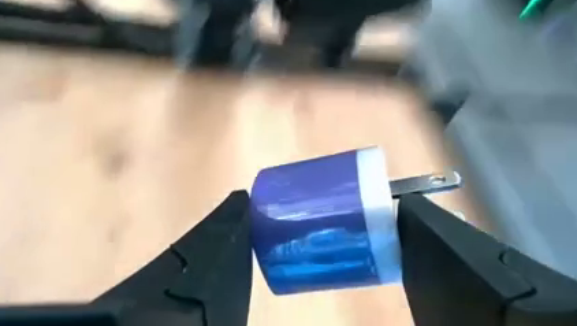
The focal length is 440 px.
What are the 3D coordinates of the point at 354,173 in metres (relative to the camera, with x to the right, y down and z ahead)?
(0.015, 0.002, 0.102)

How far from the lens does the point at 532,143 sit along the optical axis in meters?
2.350

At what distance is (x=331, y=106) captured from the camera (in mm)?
719

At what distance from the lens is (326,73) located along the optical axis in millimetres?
768

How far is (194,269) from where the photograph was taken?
2.70 inches

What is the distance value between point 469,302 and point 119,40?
66.1 cm

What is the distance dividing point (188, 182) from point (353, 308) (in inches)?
9.61

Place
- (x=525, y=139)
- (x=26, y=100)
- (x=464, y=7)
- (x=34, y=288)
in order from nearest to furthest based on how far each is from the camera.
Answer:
(x=34, y=288)
(x=26, y=100)
(x=525, y=139)
(x=464, y=7)

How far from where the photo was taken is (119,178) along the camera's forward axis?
52.5 cm

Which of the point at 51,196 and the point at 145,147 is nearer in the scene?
the point at 51,196

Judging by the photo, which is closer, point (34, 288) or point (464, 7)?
point (34, 288)

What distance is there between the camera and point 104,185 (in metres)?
0.515

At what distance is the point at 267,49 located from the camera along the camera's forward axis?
74.1cm

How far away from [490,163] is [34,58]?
6.655 feet

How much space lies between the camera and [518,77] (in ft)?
9.101

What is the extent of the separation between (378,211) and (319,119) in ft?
1.969

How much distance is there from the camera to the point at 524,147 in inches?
90.63

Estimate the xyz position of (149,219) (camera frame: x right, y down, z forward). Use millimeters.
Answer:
(-156, 63, 504)

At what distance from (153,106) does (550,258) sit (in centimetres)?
183.4

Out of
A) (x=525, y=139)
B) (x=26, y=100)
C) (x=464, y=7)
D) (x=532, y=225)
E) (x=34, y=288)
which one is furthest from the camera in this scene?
(x=464, y=7)

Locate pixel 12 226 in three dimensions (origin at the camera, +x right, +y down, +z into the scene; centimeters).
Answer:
(-28.2, 6.5, 45.6)

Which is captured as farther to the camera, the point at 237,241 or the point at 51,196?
the point at 51,196

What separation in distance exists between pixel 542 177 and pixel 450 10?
4.909ft
